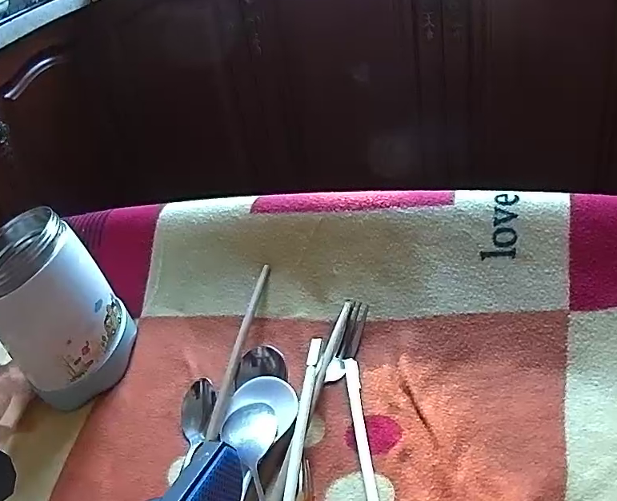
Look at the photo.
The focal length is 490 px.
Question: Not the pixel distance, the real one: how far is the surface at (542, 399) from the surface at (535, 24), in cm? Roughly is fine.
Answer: 79cm.

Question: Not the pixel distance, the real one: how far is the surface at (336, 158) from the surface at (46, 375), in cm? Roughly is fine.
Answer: 90cm.

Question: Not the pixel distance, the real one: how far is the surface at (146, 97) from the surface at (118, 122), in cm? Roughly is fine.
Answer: 13cm.

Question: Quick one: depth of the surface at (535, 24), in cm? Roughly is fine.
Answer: 79cm.

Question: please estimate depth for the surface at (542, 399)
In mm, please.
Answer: 264mm.

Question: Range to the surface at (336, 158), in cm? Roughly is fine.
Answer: 114cm.

